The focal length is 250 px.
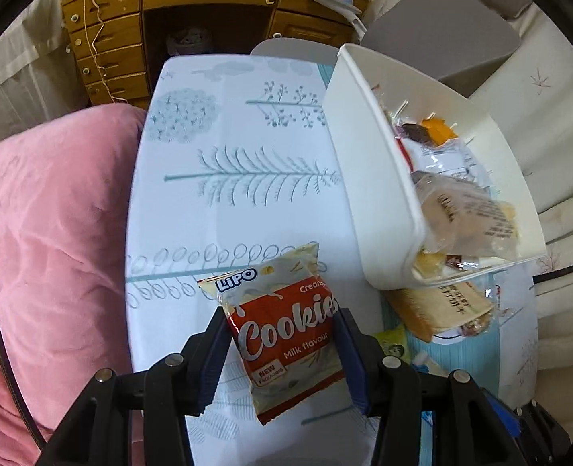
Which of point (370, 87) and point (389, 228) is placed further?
point (370, 87)

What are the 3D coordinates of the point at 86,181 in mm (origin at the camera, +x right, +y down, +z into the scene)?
(-321, -91, 298)

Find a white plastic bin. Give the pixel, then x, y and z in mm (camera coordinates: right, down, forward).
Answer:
[370,172], at (65, -48, 183)

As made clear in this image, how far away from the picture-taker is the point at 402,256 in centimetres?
14.5

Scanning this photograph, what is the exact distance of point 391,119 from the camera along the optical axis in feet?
0.970

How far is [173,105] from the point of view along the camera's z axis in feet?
0.739

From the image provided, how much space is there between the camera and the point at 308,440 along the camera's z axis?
14.8 cm

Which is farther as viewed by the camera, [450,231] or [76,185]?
[76,185]

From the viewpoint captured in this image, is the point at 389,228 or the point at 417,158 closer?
the point at 389,228

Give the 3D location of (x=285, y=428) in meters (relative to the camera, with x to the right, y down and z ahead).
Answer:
(0.001, 0.151, 0.148)

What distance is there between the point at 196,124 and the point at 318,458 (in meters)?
0.331

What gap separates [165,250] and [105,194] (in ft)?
0.851

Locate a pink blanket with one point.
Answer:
(40, 229)

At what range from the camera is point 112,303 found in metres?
0.296

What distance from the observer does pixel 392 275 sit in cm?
16.3

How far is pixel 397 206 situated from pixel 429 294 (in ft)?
0.359

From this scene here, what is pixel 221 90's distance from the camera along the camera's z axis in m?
0.247

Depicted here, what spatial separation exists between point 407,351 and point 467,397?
150 mm

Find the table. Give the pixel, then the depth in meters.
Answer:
(241,189), 0.208 meters

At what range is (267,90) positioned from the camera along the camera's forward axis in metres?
0.263
